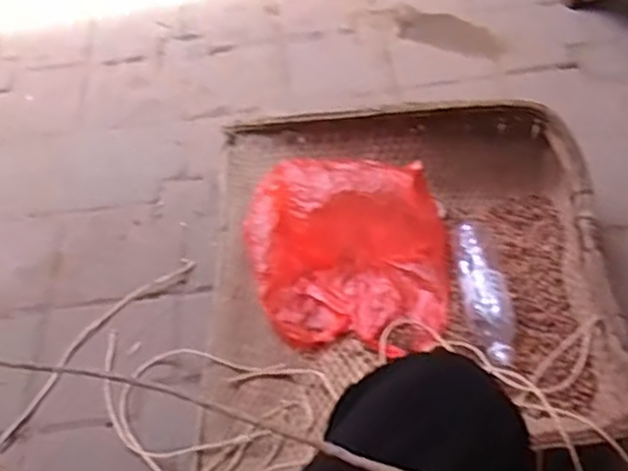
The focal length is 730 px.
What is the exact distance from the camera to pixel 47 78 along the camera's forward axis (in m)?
1.532

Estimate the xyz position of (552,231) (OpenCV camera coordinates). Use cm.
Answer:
(36.5, -0.6, 111.5)

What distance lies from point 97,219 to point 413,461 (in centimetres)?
93.6

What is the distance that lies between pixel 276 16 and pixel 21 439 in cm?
103.6

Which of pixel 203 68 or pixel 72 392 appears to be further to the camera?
pixel 203 68

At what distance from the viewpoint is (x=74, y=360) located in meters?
1.071

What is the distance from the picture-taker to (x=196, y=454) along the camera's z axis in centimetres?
94.1

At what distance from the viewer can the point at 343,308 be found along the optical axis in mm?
1062

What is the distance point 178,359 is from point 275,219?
24.5cm

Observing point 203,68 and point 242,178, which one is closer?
point 242,178

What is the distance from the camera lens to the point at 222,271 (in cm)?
110.9

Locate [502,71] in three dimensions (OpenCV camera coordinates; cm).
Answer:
(36.5, -31.8, 141.3)

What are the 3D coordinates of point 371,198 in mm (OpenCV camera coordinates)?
(84, -54, 1067)

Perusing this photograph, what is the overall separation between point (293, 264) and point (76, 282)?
0.392m

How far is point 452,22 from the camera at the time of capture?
156.8cm

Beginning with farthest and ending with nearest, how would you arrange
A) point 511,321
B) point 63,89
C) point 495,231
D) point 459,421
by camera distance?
point 63,89 > point 495,231 > point 511,321 > point 459,421

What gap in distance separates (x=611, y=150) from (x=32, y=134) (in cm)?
106.4

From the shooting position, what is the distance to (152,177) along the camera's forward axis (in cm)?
140.0

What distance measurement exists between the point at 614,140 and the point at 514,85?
0.215 metres

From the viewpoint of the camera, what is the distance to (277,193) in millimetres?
1105

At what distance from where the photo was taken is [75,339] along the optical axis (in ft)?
3.575

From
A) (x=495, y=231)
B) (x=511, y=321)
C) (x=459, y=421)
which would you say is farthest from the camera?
(x=495, y=231)

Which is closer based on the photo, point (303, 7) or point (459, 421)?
point (459, 421)
